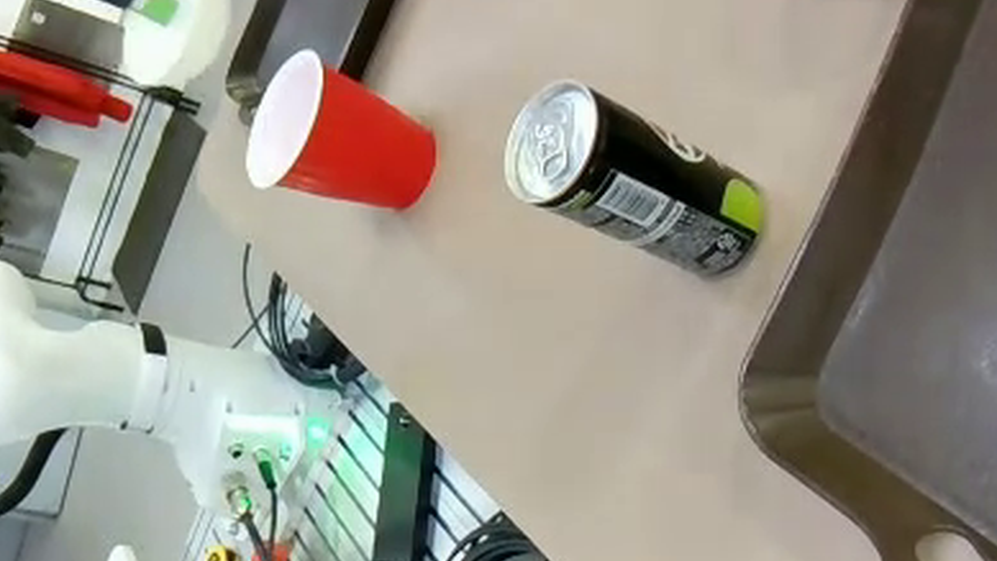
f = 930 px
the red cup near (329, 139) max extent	0.122 m
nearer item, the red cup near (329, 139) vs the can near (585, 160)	the can
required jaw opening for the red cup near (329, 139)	0.075 m
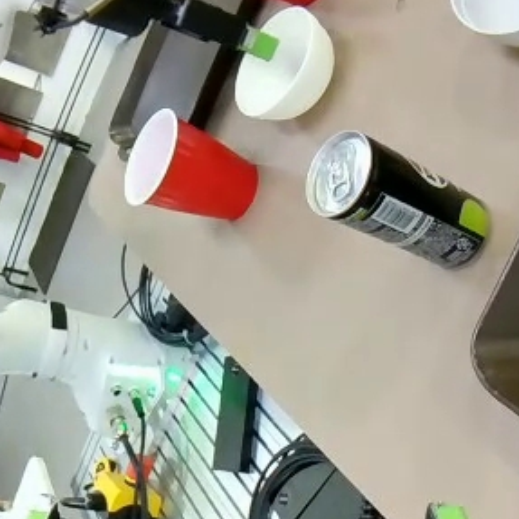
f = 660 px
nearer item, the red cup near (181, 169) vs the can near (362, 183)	the can
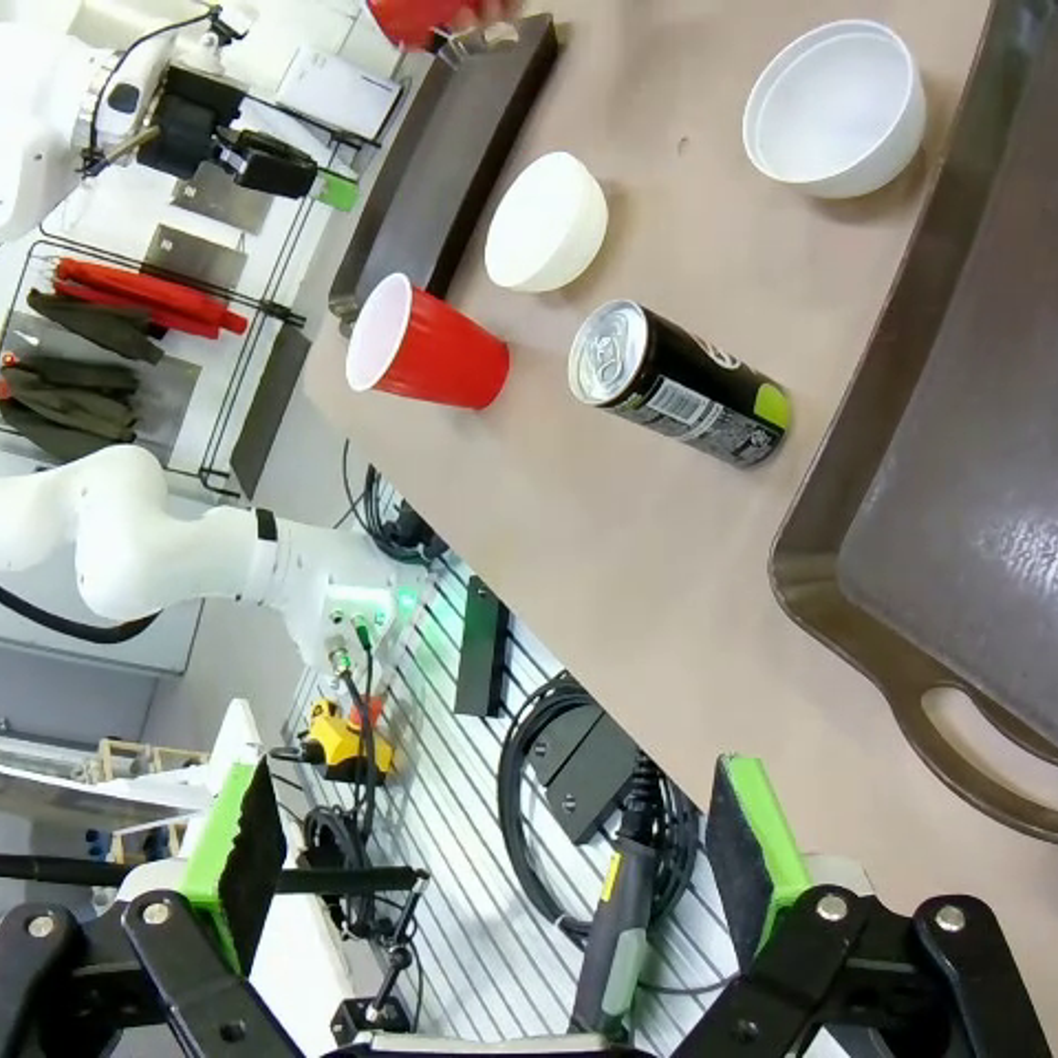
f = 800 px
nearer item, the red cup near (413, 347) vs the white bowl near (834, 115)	the white bowl
